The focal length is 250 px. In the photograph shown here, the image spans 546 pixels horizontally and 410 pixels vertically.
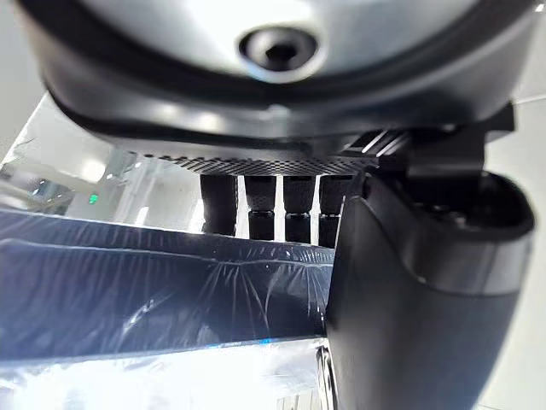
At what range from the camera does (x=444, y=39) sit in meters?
0.04

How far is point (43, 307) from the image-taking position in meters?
0.06

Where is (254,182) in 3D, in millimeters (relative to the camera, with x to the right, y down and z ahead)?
(-16, -19, 130)

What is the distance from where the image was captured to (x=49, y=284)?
6.7 centimetres

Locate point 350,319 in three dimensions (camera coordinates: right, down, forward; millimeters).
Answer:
(17, 26, 67)

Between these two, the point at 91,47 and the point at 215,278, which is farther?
the point at 215,278

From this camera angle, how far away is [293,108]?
0.05 metres

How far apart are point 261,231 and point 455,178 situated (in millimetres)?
110

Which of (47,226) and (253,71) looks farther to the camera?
(47,226)

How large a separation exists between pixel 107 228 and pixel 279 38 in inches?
3.02

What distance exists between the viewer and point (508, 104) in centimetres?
5.0

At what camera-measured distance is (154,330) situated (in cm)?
7.1

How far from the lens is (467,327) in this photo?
0.148 ft

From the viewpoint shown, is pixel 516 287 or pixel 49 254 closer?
pixel 516 287

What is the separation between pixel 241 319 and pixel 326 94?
6.9cm

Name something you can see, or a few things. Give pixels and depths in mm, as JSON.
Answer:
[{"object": "plastic-wrapped folder", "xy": [154, 283], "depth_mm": 79}]

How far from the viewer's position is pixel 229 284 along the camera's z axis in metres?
0.09

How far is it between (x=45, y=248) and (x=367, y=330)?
9.0 cm
